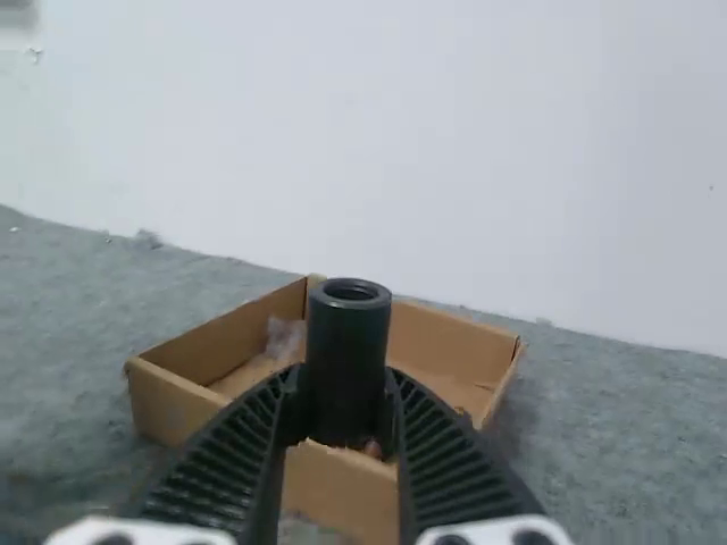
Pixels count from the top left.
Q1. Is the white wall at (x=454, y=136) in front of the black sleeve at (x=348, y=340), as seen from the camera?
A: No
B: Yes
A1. A

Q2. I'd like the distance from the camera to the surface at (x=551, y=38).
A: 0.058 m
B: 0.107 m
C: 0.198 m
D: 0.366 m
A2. D

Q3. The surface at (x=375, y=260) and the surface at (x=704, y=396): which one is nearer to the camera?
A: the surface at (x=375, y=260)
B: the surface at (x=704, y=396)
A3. B

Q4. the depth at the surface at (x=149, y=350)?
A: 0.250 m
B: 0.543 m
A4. A

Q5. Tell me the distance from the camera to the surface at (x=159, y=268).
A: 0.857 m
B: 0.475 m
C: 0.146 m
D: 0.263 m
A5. B

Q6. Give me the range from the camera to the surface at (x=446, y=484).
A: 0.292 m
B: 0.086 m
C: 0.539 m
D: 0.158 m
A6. B

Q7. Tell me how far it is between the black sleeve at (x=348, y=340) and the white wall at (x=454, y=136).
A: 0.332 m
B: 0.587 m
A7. A

